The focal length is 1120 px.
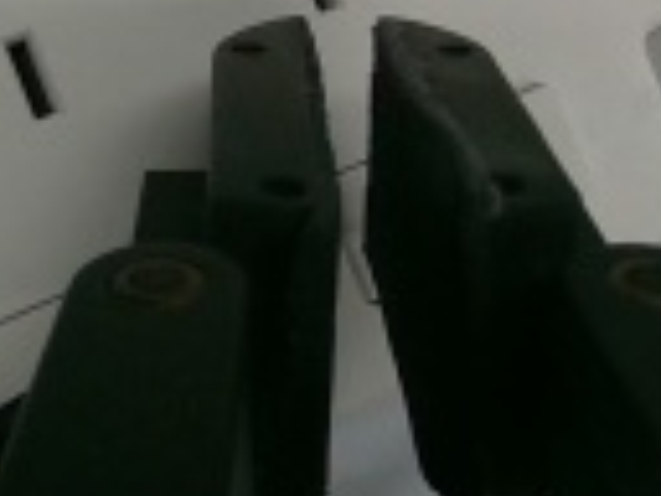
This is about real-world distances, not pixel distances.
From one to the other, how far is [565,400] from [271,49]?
1.50 inches

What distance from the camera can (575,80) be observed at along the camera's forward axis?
0.12 m

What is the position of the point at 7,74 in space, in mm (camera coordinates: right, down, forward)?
(-30, -16, 101)

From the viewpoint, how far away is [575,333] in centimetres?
7.3

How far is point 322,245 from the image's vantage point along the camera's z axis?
7.7cm

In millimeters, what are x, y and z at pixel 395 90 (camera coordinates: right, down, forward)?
(5, -13, 89)

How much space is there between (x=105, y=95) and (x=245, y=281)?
0.130 ft

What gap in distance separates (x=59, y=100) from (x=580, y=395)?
0.06 metres

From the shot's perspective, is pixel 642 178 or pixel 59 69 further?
pixel 642 178

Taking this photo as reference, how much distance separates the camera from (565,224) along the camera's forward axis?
0.08 metres

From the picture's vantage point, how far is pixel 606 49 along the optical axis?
0.13m

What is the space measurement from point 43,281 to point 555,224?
4.9cm

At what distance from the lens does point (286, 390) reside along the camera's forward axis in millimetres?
79

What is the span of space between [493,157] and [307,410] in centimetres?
2.2

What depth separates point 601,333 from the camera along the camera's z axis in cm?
7.1

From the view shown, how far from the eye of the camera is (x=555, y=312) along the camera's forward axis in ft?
0.25

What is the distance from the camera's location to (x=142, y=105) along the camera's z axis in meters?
0.11

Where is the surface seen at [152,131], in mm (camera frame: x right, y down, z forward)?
(-17, -11, 106)

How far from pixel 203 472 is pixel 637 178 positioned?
3.25 inches
